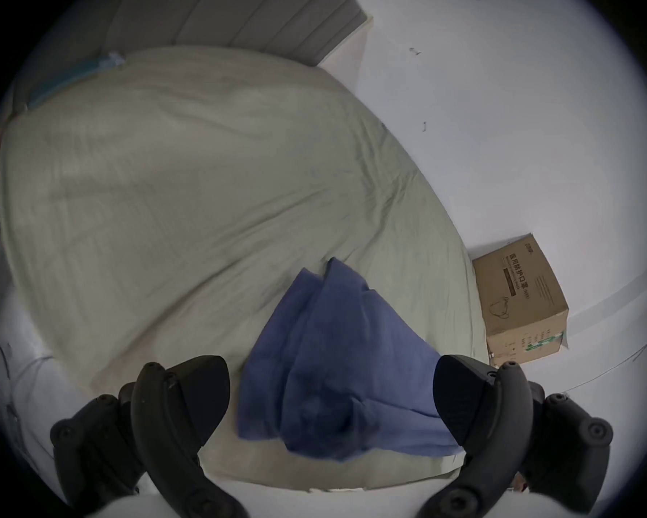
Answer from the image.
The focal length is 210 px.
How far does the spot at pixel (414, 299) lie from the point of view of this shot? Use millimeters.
302 mm
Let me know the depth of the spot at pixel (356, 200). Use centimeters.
29.5 cm
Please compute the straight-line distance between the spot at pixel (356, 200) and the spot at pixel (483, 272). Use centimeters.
125.2 cm
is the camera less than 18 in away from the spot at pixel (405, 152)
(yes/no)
No
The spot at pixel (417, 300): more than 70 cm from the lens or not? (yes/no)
No
